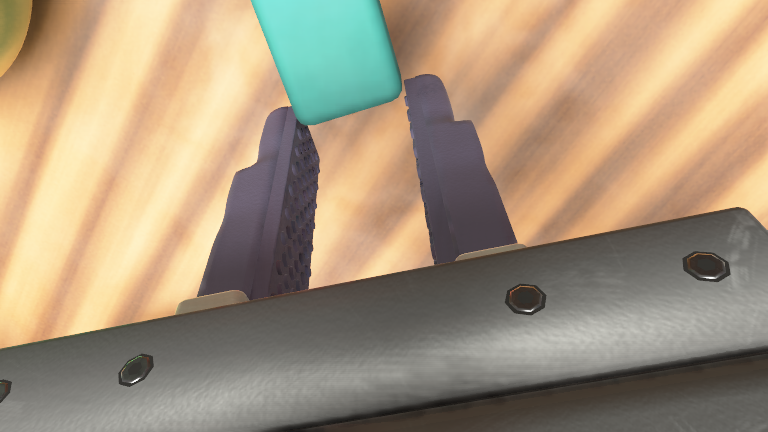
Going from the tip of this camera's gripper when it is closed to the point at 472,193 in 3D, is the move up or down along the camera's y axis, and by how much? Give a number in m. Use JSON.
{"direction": "down", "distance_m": 0.024}

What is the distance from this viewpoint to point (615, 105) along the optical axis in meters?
0.235

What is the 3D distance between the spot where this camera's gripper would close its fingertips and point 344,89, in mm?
22

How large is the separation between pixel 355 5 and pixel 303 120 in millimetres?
32

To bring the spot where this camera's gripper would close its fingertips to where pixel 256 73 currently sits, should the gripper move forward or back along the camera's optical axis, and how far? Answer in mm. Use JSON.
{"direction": "forward", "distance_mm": 81}

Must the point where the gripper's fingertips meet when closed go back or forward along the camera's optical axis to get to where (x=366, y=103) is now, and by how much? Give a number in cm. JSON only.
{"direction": "back", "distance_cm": 1.9}

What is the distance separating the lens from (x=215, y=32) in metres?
0.224

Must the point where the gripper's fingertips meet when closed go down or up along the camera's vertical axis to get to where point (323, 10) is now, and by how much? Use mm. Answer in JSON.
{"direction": "up", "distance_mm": 21}

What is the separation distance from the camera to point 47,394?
6.6 cm

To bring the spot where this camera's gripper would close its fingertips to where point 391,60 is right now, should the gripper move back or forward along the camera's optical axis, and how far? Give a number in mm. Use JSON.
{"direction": "back", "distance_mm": 23}

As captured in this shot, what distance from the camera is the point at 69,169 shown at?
0.253 m

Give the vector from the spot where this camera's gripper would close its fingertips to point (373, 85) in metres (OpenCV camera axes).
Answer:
(0.005, -0.005, -0.021)

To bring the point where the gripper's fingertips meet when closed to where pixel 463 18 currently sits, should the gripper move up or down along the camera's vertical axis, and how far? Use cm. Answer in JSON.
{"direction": "up", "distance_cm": 5.8}

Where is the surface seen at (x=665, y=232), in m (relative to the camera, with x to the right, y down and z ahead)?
(0.035, 0.002, 0.063)

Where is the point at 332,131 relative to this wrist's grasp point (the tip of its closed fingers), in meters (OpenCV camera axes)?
(-0.018, -0.012, 0.092)

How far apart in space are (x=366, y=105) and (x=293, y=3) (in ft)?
0.098

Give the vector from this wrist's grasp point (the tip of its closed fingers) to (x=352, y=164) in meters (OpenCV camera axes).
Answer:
(-0.008, 0.003, 0.099)

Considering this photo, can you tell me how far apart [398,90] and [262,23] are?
37mm

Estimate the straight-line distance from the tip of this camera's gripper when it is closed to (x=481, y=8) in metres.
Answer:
0.104

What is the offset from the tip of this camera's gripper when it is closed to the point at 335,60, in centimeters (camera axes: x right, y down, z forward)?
(-0.5, -1.1, -2.4)
